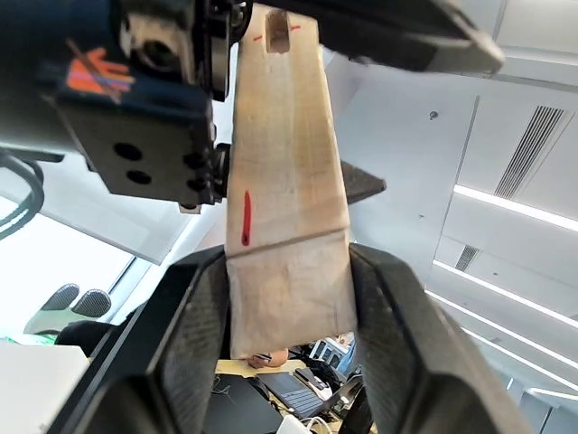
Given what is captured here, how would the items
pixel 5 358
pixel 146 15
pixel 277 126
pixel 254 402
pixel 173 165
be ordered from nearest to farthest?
pixel 146 15 → pixel 173 165 → pixel 277 126 → pixel 5 358 → pixel 254 402

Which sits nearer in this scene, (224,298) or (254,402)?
(224,298)

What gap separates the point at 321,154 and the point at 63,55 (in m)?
0.079

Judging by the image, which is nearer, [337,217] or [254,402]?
[337,217]

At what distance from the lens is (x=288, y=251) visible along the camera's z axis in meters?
0.088

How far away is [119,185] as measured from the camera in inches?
3.67

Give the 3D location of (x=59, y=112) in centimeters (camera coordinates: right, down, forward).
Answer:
(-6.1, -3.2, 7.2)

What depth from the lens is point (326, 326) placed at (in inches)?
3.22

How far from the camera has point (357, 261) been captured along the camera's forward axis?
0.084m

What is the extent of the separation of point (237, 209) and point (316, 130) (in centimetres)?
4.3

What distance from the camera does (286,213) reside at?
0.299 feet

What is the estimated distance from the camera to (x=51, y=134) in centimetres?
8.2

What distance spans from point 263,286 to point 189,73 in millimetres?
62

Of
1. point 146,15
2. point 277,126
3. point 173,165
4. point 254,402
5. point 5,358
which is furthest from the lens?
point 254,402

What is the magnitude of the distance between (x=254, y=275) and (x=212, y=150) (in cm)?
4.1

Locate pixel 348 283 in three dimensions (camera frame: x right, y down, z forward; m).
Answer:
(0.019, 0.016, 0.085)

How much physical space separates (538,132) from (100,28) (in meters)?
2.537

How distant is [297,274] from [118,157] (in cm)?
6.3

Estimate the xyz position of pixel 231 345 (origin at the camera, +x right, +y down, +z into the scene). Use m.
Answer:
(-0.017, 0.035, 0.084)

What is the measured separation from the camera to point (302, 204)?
92 millimetres

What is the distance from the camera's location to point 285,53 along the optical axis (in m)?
0.123

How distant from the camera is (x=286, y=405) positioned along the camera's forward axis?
0.979m
